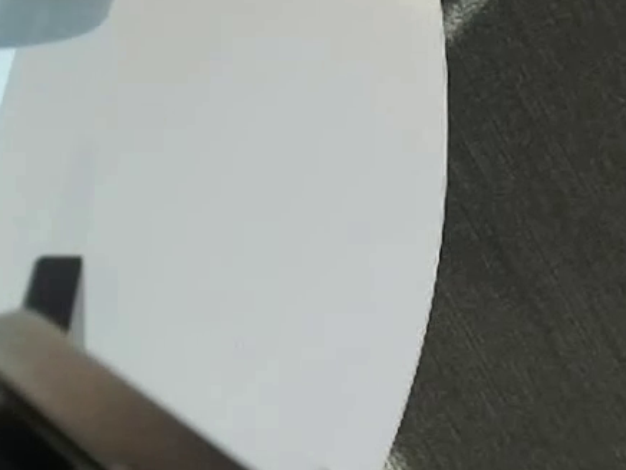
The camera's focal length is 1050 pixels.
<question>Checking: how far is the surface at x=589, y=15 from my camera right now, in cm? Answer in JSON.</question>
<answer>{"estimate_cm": 124}</answer>
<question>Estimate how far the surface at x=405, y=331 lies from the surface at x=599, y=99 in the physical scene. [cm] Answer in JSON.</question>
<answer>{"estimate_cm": 83}</answer>
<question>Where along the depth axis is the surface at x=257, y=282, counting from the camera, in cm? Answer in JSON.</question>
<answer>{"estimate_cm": 50}</answer>
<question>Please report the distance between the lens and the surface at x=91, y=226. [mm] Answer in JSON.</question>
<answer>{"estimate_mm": 478}</answer>
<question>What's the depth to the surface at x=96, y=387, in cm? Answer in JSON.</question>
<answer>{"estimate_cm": 10}</answer>
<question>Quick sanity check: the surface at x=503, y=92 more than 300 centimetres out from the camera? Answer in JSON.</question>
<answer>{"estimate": false}</answer>
